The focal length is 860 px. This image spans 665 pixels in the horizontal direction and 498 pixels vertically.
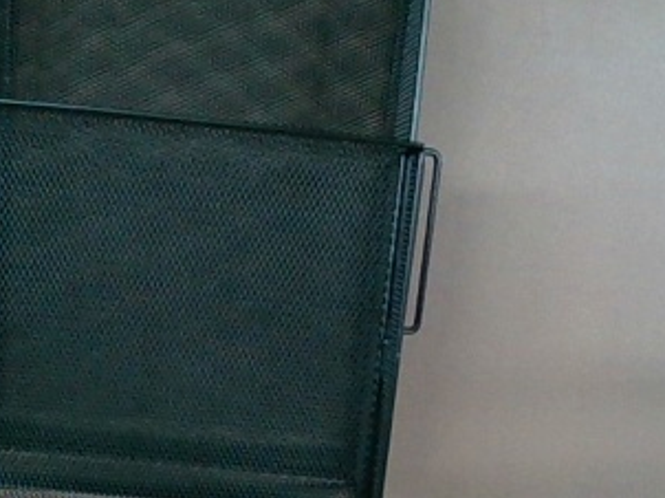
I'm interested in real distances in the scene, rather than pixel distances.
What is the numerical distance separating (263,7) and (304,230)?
16.2cm

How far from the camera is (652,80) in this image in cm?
56.2

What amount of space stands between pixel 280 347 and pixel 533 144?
0.208 meters

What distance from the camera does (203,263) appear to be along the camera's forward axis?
49.4cm

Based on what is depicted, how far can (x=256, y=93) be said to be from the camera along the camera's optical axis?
544 millimetres

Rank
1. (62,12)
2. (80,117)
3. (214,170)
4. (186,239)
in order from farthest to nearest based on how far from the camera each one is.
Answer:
(62,12) → (186,239) → (214,170) → (80,117)

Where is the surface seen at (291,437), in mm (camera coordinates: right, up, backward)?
(-26, -119, -531)

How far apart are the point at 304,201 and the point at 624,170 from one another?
236mm

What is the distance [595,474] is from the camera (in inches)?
22.75

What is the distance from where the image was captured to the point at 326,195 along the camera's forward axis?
44.1 centimetres

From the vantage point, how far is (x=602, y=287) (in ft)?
1.868

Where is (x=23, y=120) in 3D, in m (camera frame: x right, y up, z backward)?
(-0.146, 0.060, -0.404)

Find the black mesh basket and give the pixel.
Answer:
[155,318]

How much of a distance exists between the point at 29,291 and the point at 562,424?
0.358 meters

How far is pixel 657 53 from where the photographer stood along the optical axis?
561 millimetres

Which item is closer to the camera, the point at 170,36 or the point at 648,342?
the point at 170,36

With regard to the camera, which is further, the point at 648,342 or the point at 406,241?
the point at 648,342

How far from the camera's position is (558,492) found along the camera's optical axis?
577 millimetres
